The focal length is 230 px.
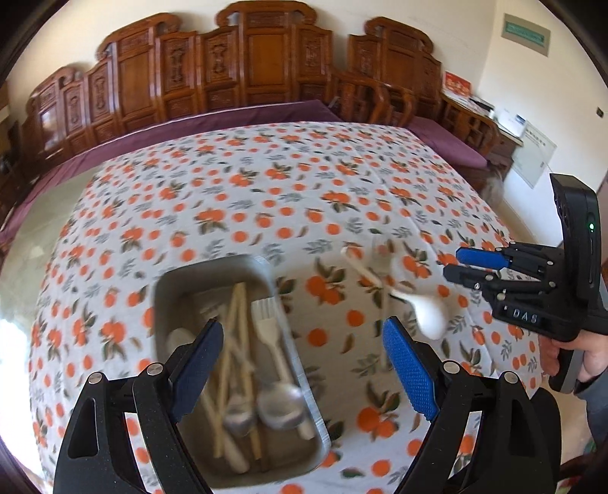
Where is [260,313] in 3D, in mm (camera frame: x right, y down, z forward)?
(-44, 56, 232)

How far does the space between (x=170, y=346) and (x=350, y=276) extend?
224 mm

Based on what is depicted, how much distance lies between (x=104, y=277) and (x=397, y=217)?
47.8 cm

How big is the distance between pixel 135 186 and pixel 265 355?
1.428ft

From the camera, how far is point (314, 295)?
0.887 ft

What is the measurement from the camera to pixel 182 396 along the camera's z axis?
2.62 inches

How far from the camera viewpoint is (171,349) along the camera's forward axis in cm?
19.2

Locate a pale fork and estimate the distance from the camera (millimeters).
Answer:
(271, 338), 230 millimeters

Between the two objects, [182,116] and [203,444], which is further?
[182,116]

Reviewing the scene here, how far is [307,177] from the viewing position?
0.414 metres

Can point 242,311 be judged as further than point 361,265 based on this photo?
No

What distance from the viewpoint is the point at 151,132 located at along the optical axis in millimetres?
822

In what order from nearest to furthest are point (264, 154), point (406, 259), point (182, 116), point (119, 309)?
point (119, 309)
point (406, 259)
point (264, 154)
point (182, 116)

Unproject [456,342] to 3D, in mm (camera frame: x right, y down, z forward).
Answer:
(196, 108, 239)

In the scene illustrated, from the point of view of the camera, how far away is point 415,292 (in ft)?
0.922

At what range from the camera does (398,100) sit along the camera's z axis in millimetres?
779

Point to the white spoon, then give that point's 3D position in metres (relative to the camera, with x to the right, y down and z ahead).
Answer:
[426, 313], at (0.143, 0.064, 0.240)

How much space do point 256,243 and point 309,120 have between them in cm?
80.8

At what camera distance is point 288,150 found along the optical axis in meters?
0.475

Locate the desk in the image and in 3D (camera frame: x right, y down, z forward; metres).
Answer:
(266, 182), at (-0.066, -0.134, 0.395)

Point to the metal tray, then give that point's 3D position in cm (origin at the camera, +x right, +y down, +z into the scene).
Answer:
[167, 289], at (-14.4, 3.3, 21.6)
